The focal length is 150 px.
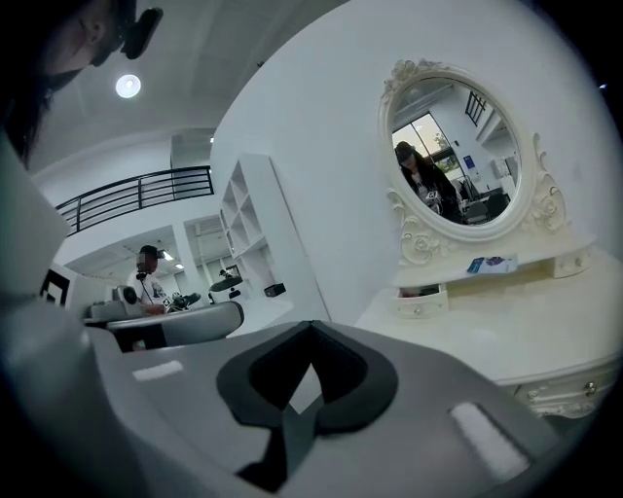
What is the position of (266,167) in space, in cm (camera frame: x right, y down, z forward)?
(-34.5, -61.4, 101.9)

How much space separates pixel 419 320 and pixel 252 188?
1112mm

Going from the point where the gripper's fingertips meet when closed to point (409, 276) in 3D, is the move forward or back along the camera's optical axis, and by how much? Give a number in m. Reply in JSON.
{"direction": "forward", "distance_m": 0.376}

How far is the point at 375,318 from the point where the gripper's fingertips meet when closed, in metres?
0.490

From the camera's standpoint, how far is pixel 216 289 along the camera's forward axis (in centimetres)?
184.9

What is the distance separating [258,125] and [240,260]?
134.6 cm

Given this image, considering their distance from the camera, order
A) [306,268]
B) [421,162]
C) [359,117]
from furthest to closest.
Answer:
[306,268] > [359,117] > [421,162]

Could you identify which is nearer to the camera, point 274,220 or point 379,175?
point 379,175

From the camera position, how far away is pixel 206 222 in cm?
267.0

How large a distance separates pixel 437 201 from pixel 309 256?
0.823 metres

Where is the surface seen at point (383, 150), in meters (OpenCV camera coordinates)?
(0.274, -0.372, 0.467)

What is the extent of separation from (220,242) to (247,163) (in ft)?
11.368

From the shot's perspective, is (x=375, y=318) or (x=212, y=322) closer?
(x=212, y=322)

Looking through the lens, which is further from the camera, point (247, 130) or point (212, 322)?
point (247, 130)

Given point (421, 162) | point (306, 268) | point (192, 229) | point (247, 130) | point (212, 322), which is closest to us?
point (212, 322)

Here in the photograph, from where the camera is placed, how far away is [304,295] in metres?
0.990

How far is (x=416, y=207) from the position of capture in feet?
1.480

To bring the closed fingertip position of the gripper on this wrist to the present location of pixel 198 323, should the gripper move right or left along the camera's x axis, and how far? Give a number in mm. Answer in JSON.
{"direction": "left", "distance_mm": 71}

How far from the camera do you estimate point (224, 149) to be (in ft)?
5.850

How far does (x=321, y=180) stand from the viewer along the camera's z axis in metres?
0.793

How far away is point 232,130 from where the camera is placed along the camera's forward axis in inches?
58.06

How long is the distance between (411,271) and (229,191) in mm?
1532

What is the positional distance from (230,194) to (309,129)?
3.208 ft

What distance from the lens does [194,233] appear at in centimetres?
312.1

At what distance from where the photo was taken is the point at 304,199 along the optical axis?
933 mm

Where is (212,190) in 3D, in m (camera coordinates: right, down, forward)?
(-2.136, -1.249, 2.717)

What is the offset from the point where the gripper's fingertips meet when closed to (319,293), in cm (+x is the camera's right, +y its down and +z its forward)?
(7.2, 29.1, 96.7)
